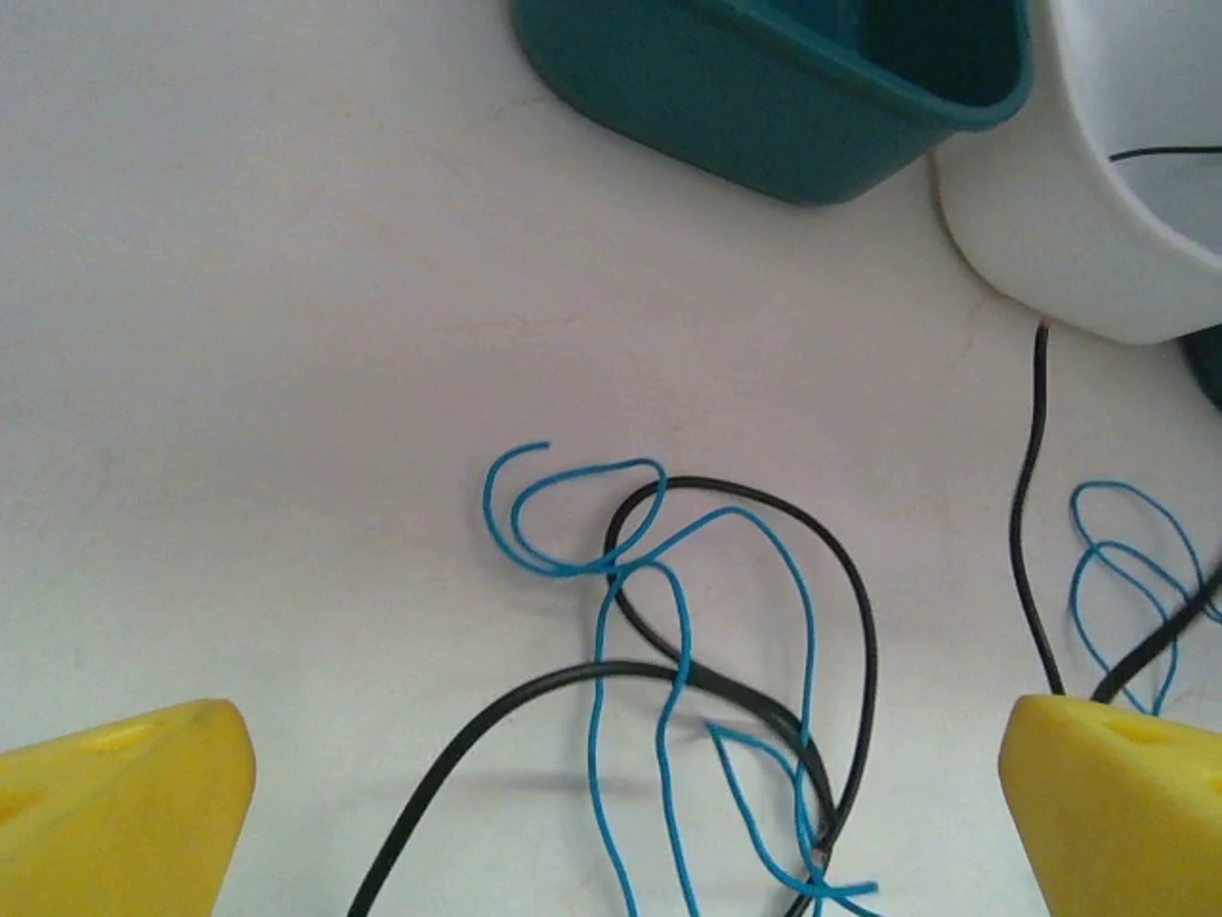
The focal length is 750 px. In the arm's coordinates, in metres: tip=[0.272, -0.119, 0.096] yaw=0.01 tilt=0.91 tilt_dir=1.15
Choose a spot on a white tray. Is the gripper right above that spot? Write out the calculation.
White tray: pixel (1127, 213)
Going straight down, the gripper lands at: (452, 738)
Gap right in the picture ≈ 0.187 m
Gap up in the picture ≈ 0.152 m
Picture right, in the arm's axes = (cos(yaw), sin(yaw)) = (cos(0.01), sin(0.01)) = (1.000, 0.010)
Picture up, in the arm's axes = (-sin(yaw), cos(yaw)) = (-0.010, 1.000)
Move = gap right × picture right + gap up × picture up = 0.187 × (1.000, 0.010) + 0.152 × (-0.010, 1.000) = (0.185, 0.154) m
Target = tip + move = (0.272, -0.119) + (0.185, 0.154) = (0.457, 0.035) m
Length of the move = √(0.185² + 0.154²) = 0.241 m
Lined up (within 0.02 m)? 0.241 ≥ 0.02, so no
